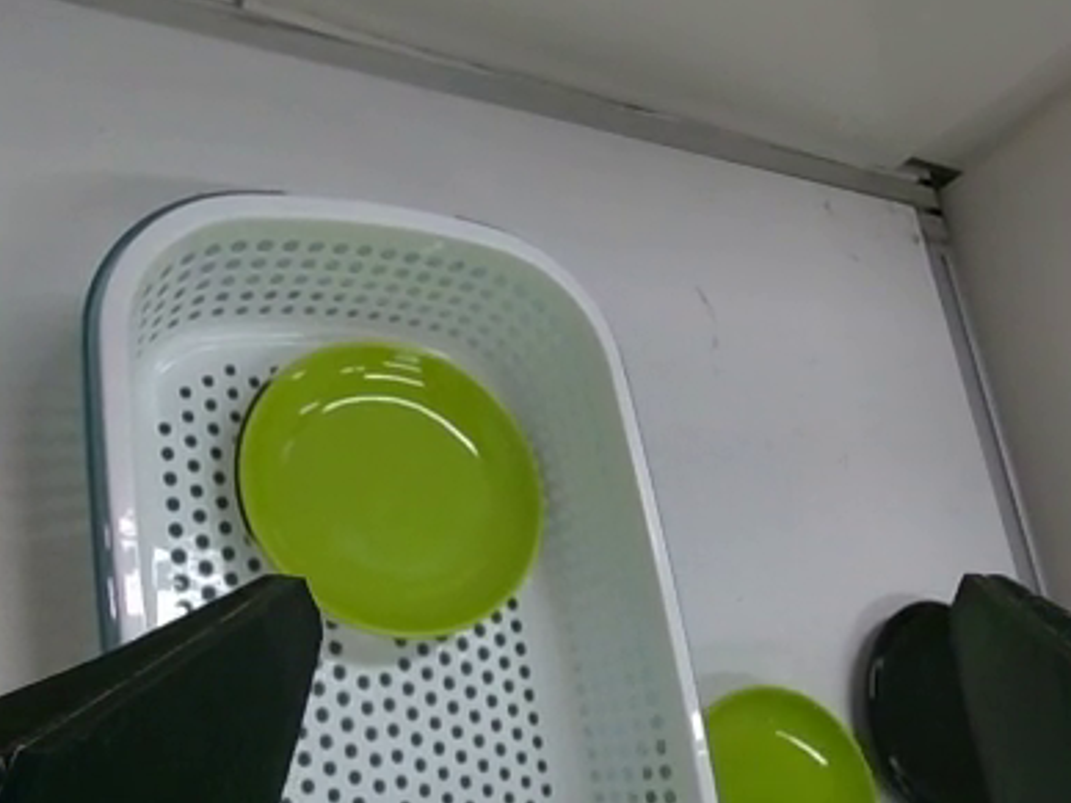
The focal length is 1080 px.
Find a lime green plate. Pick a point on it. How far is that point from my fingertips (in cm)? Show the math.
Where the fingertips would meet: pixel (630, 596), depth ≈ 14.9 cm
Lime green plate: pixel (393, 489), depth ≈ 51.9 cm
Ahead = object depth − fingertip depth = 51.9 − 14.9 = 37.0 cm
Right of the fingertips ≈ -12.9 cm
Down from the fingertips ≈ -1.1 cm
Straight-line distance = √(ahead² + right² + down²) = √(37.0² + (-12.9)² + (-1.1)²) = 39.2 cm
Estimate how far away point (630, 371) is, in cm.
66.5
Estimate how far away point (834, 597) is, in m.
0.71
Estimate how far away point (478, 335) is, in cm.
57.0
